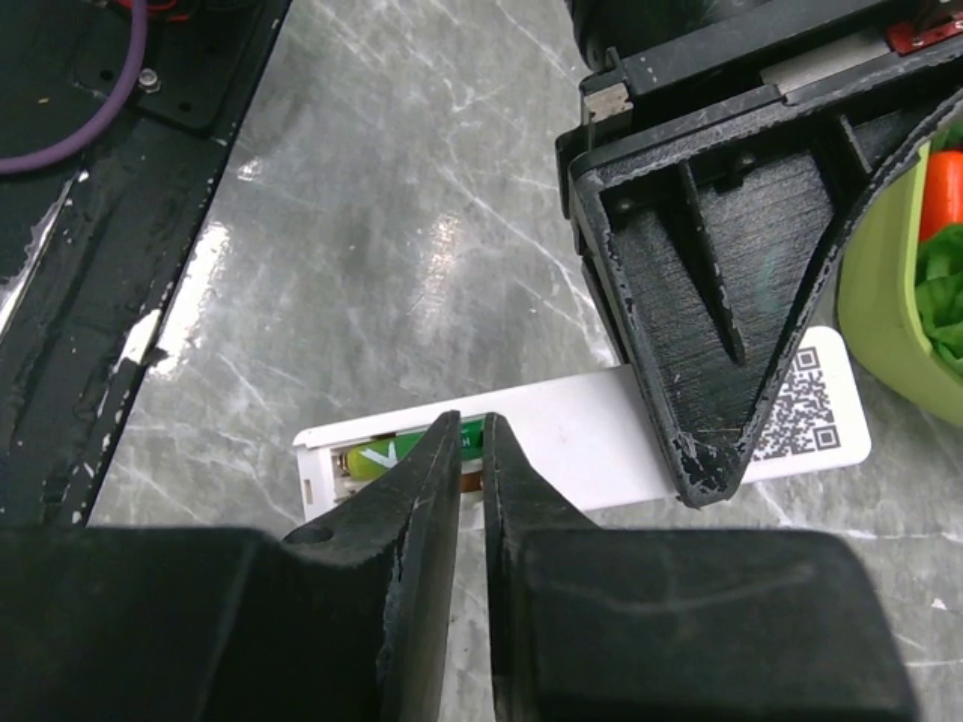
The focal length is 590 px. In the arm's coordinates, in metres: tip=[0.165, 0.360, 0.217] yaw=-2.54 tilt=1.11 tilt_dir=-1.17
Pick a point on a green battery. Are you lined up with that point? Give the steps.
Green battery: pixel (369, 459)
Going straight down, the gripper lands at: (357, 454)
Gap right in the picture ≈ -0.022 m (measured in the arm's xy plane; from this camera angle, the point appears right of the landing spot)
Gap up in the picture ≈ -0.007 m
Picture right, in the arm's axes = (cos(yaw), sin(yaw)) = (cos(-2.54), sin(-2.54)) = (-0.824, -0.566)
Picture up, in the arm's axes = (-sin(yaw), cos(yaw)) = (0.566, -0.824)
Move = gap right × picture right + gap up × picture up = -0.022 × (-0.824, -0.566) + (-0.007) × (0.566, -0.824) = (0.014, 0.018) m
New position = tip + move = (0.165, 0.360) + (0.014, 0.018) = (0.179, 0.378) m
Distance to move = √(0.014² + 0.018²) = 0.023 m
Lined up (within 0.02 m)? 0.023 ≥ 0.02, so no
